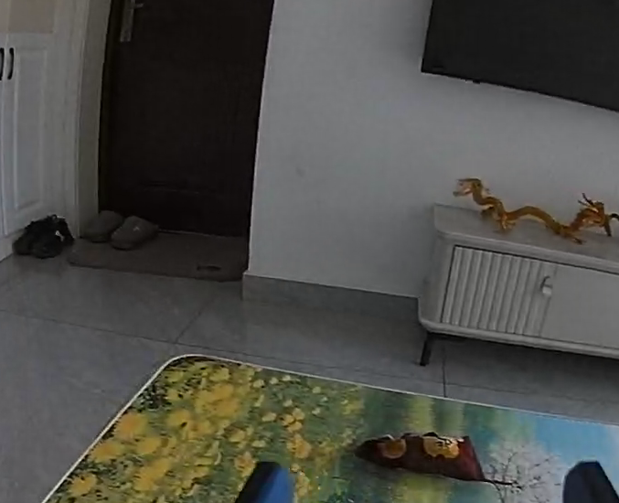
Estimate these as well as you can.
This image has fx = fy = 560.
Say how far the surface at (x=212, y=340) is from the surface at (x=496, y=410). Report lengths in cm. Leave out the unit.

123.4

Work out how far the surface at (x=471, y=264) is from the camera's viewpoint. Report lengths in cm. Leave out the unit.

148.2

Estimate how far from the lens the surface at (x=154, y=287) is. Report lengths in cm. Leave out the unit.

205.0

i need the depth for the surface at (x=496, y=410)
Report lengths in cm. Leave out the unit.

56.3

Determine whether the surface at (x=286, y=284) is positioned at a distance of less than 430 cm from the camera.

yes

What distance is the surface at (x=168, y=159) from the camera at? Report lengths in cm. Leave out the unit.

254.9

